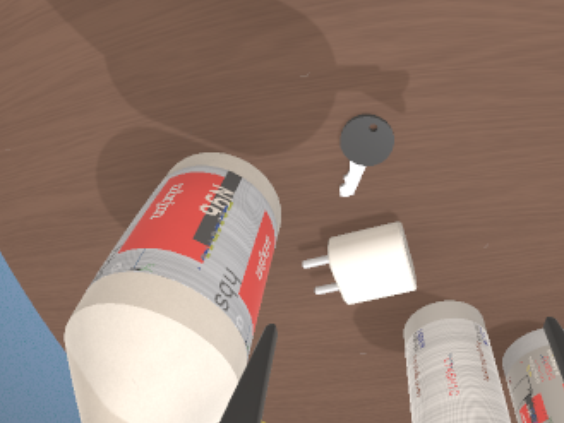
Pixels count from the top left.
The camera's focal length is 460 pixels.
Need depth of the key at <364, 148> from the camera. (in cm) Round it. Reply in plain English.
Answer: Looks like 21 centimetres.
At what distance from the camera does the plug at <367, 264> appear, in cm? Round it. Reply in plain English.
Answer: Somewhere near 22 centimetres.
is the bottle at <168, 326> further away than 20 centimetres from cam
Answer: no
distance camera point <371, 14>
(in cm) Round it. Reply in plain English.
Answer: Looks like 18 centimetres.
From this vantage point, how far off is point <278, 372>, in cm? Round it. Reply in plain English.
Answer: Approximately 31 centimetres.
How far back from the lens is point <177, 192>, in cm? Round it. Reply in plain English.
Answer: 19 centimetres or so.
Compare the depth of point <520, 370> and point <117, 264>. Which is farther? Reply in plain English.
Answer: Looks like point <520, 370>.
Point <177, 192> is how far from the plug at <367, 264>, in cm? Round it. Reply in plain English.
Answer: My estimate is 10 centimetres.
